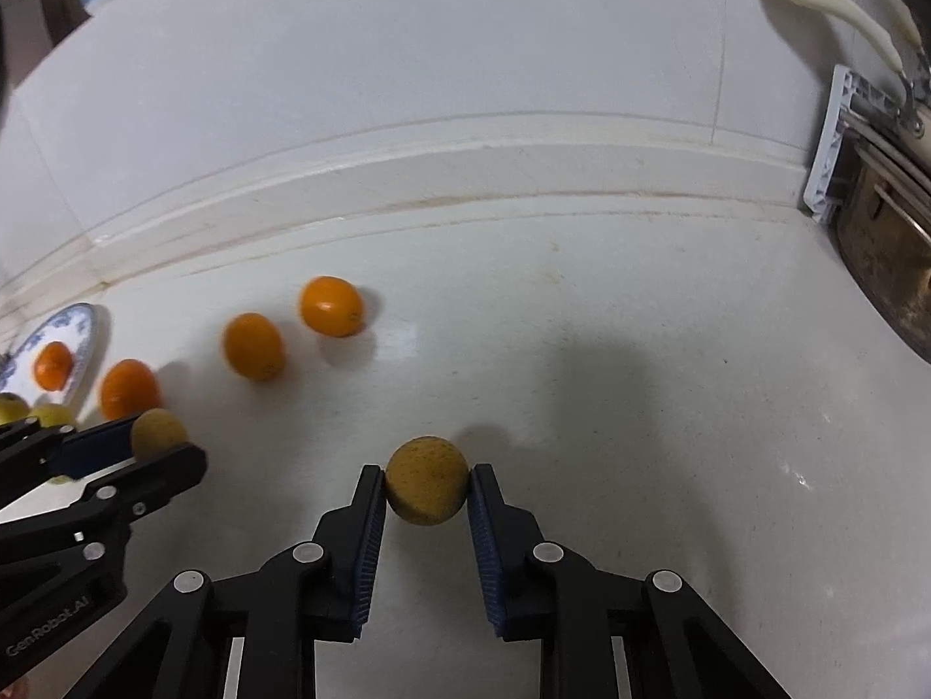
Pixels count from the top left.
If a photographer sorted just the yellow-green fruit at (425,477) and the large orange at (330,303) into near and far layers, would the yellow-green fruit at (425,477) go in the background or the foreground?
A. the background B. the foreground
B
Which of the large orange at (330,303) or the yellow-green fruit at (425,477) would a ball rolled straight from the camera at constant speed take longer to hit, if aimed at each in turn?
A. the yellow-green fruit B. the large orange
B
